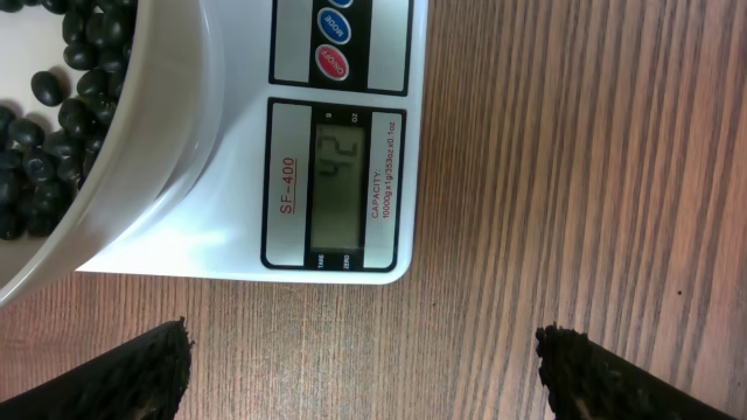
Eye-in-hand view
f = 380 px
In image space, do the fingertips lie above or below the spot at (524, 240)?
Below
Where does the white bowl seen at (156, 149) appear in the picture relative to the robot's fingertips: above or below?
Above
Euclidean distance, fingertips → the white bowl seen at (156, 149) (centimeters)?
6.9 centimeters
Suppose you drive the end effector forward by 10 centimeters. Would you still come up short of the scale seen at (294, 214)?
No
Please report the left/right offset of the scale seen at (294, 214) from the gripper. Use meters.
Left 0.032 meters
